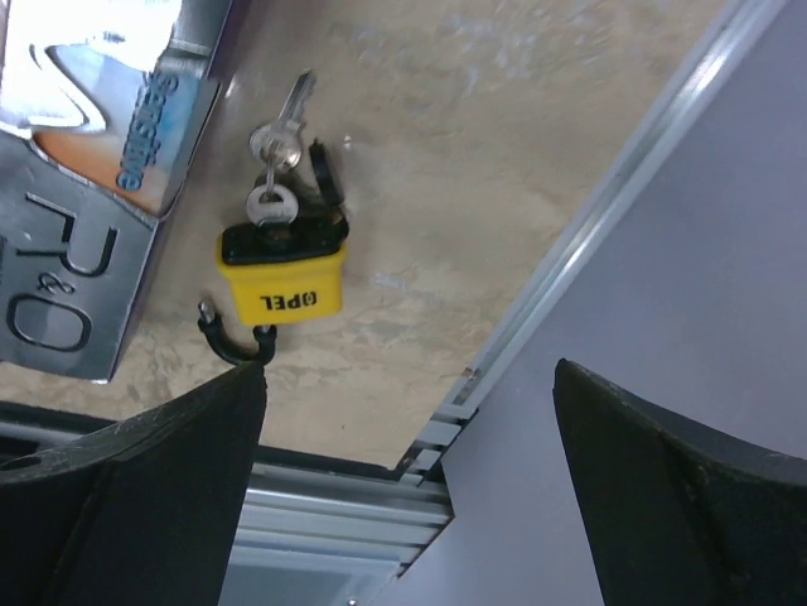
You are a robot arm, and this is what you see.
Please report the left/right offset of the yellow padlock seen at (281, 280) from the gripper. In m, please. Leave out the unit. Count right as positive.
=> -0.050
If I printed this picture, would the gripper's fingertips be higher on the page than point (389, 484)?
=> yes
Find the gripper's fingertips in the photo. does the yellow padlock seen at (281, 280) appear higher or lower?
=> higher
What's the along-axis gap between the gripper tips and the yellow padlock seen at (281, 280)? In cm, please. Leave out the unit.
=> 5.1
